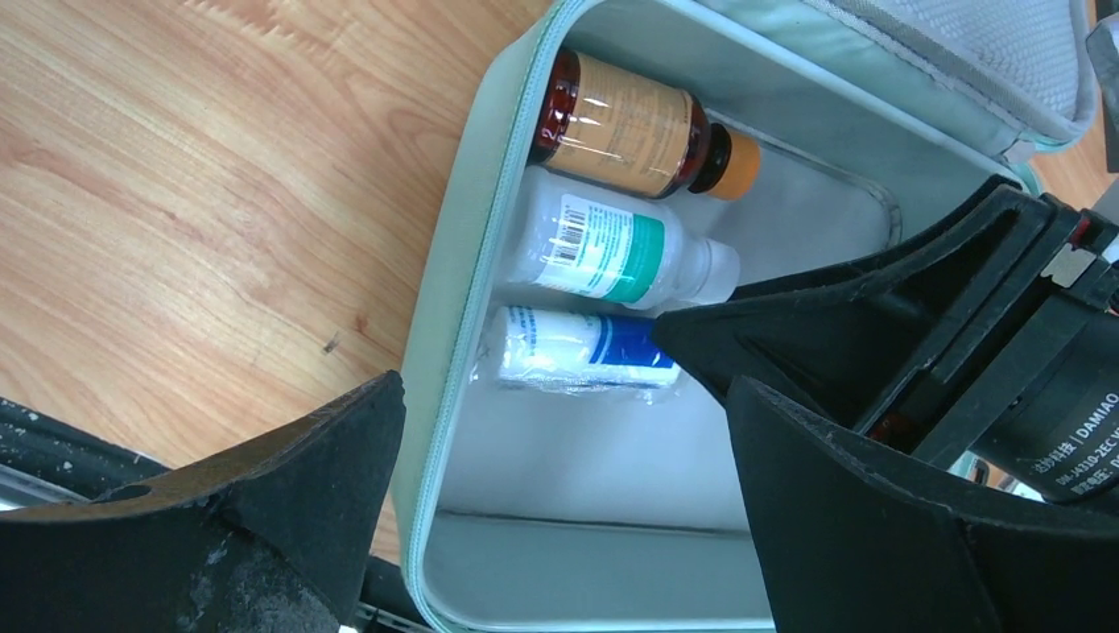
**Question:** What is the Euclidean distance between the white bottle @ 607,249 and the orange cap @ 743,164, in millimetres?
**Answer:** Around 73 mm.

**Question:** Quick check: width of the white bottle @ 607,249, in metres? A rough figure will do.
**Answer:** Around 0.04 m.

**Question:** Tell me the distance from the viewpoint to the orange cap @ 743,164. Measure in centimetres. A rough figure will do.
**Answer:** Around 24 cm.

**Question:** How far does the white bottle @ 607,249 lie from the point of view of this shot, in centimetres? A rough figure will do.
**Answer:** Around 21 cm.

